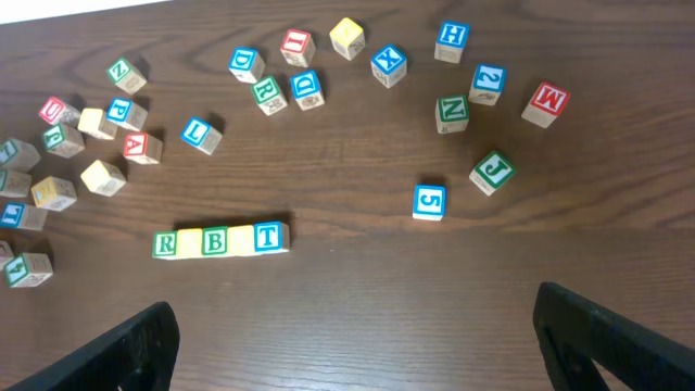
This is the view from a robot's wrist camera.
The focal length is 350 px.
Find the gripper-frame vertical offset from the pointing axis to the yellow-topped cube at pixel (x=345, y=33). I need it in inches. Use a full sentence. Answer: The up/down offset of the yellow-topped cube at pixel (x=345, y=33) from the tool axis, in gripper coordinates, is 3 in up.
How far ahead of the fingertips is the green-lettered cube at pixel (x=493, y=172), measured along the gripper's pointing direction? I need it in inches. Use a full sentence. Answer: The approach-axis offset between the TCP and the green-lettered cube at pixel (x=493, y=172) is 10 in.
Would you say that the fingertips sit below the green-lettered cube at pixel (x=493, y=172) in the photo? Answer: Yes.
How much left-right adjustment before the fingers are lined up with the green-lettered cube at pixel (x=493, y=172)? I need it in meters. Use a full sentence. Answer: With respect to the gripper tips, the lateral displacement of the green-lettered cube at pixel (x=493, y=172) is 0.15 m right.
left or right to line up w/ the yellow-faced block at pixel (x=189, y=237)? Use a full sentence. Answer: With the gripper as reference, the yellow-faced block at pixel (x=189, y=237) sits to the left.
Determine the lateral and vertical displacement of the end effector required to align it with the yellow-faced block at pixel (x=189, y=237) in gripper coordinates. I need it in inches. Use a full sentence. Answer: In the gripper's own frame, pointing the fingers straight at the yellow-faced block at pixel (x=189, y=237) calls for a shift of 7 in left and 5 in down.
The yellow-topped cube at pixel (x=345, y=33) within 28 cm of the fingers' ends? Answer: No.
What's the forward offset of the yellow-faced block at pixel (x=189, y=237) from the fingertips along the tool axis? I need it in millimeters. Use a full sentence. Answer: Moving straight along its axis, the tool tip reaches the level of the yellow-faced block at pixel (x=189, y=237) after 262 mm.
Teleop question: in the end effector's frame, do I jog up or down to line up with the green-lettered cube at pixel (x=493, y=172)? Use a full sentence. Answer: In gripper coordinates, pointing straight at the green-lettered cube at pixel (x=493, y=172) requires the gripper to move down.
